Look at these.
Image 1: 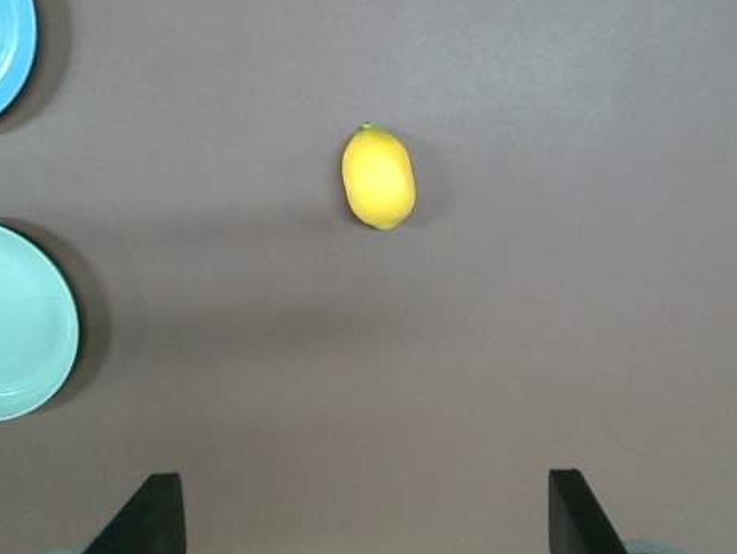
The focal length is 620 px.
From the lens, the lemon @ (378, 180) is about 51 cm away.
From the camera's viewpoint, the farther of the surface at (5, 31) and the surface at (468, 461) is the surface at (468, 461).
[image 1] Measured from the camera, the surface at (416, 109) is 56 cm away.
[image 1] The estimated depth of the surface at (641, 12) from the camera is 52 cm.
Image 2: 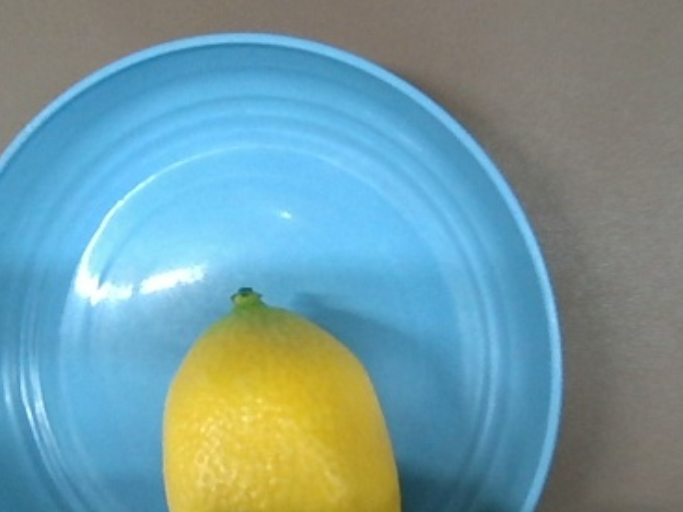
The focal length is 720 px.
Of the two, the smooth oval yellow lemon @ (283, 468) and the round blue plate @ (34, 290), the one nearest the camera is the smooth oval yellow lemon.
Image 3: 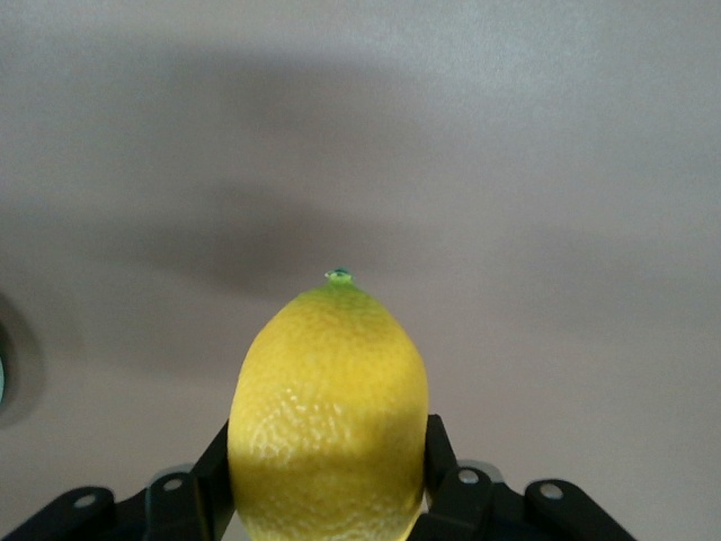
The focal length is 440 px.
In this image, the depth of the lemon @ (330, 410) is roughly 11 cm.
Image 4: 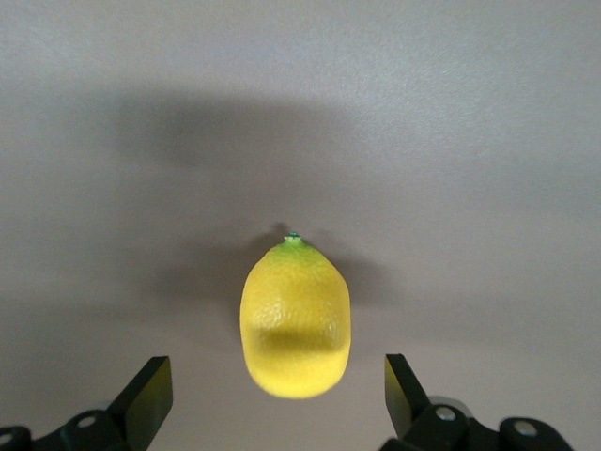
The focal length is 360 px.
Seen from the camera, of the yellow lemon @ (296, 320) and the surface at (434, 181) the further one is the surface at (434, 181).
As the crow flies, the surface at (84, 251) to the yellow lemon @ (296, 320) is 14 cm.
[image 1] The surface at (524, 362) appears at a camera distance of 61 cm.
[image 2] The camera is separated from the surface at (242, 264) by 24 cm.
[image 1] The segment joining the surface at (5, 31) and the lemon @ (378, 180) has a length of 35 cm.
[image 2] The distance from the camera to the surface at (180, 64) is 23 cm.
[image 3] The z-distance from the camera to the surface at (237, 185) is 30 cm.
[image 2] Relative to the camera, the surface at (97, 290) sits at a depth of 25 cm.
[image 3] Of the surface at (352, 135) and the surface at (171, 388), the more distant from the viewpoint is the surface at (171, 388).
